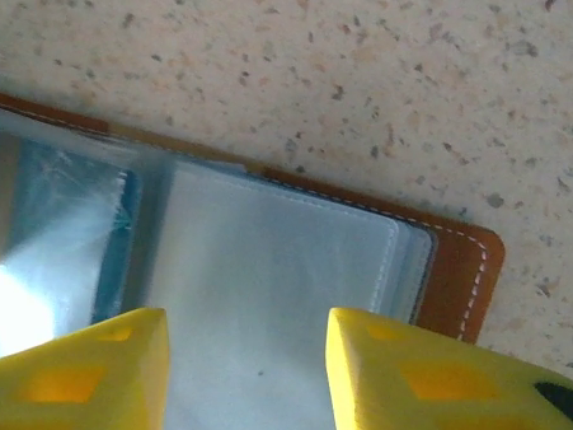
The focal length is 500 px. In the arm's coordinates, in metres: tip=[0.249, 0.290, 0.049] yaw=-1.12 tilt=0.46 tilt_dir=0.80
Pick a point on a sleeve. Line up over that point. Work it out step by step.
Sleeve: pixel (263, 269)
Going straight down, the gripper lands at: (267, 280)
Offset right in the picture ≈ -0.002 m
Offset up in the picture ≈ 0.003 m
Picture right, in the arm's axes = (cos(yaw), sin(yaw)) = (cos(-1.12), sin(-1.12)) = (0.436, -0.900)
Picture up, in the arm's axes = (-sin(yaw), cos(yaw)) = (0.900, 0.436)
Move = offset right × picture right + offset up × picture up = -0.002 × (0.436, -0.900) + 0.003 × (0.900, 0.436) = (0.002, 0.003) m
Goal = tip + move = (0.249, 0.290) + (0.002, 0.003) = (0.251, 0.293) m
Distance to move = √(0.002² + 0.003²) = 0.004 m
Lined up before the move (within 0.02 m)? 0.004 < 0.02, so yes
